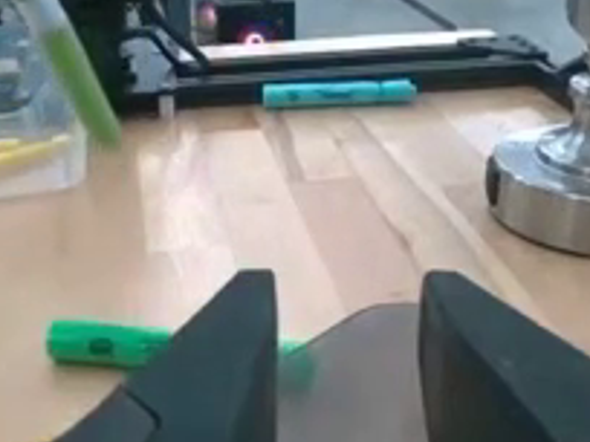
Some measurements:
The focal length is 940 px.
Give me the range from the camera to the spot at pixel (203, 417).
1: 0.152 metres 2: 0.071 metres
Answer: 2: 0.071 metres
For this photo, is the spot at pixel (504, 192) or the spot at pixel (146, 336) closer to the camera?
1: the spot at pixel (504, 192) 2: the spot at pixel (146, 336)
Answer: 2: the spot at pixel (146, 336)
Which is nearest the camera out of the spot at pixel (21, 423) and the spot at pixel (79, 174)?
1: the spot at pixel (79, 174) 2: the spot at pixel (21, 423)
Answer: 2: the spot at pixel (21, 423)
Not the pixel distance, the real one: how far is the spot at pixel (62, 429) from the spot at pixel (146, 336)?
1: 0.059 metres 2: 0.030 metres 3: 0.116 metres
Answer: 1: 0.059 metres
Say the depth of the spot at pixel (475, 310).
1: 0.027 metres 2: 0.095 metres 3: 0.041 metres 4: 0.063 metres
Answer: 2: 0.095 metres
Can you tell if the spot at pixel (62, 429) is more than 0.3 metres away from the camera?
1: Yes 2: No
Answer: 1: Yes
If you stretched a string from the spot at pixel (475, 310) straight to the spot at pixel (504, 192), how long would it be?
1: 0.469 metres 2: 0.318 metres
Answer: 1: 0.469 metres
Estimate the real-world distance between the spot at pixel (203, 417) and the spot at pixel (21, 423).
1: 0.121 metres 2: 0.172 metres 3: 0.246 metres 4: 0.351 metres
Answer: 4: 0.351 metres
